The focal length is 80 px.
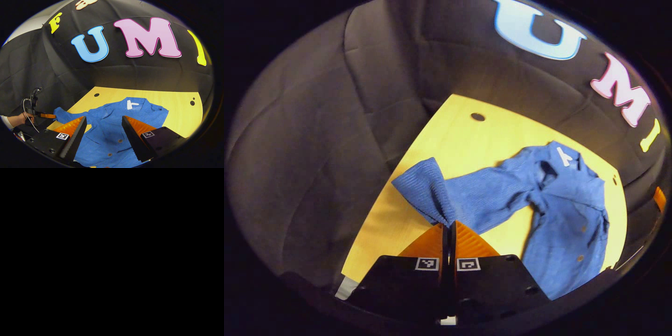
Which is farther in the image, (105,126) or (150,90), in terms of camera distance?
(150,90)

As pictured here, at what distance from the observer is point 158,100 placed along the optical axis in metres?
0.452

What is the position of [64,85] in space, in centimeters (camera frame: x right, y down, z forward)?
(-57.7, 1.5, 77.2)

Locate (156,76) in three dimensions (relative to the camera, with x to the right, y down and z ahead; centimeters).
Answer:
(31.8, -5.9, 45.6)

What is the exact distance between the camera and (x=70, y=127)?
0.084 m

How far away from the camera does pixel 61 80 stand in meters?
0.743

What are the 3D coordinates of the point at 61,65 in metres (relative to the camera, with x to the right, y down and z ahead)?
(-0.584, -0.256, 0.704)

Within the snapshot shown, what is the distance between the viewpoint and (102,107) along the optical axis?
1.709 ft

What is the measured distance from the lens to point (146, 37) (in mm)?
303

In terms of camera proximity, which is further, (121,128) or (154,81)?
(154,81)

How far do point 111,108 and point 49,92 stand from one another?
73.7 centimetres

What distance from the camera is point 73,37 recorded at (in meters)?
0.462

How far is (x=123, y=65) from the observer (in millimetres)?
519

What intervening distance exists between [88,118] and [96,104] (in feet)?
0.549

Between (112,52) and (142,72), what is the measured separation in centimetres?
25.4

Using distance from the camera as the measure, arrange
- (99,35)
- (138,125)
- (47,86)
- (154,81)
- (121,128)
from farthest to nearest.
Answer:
(47,86) → (154,81) → (99,35) → (121,128) → (138,125)

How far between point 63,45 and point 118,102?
80.9 cm

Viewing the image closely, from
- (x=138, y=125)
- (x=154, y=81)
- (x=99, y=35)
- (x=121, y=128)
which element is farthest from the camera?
(x=154, y=81)

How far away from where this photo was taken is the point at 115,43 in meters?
0.421

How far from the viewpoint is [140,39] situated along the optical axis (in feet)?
1.090

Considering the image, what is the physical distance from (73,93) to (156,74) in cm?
94.8

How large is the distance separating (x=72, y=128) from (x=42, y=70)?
859 millimetres

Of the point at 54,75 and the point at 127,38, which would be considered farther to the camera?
the point at 54,75
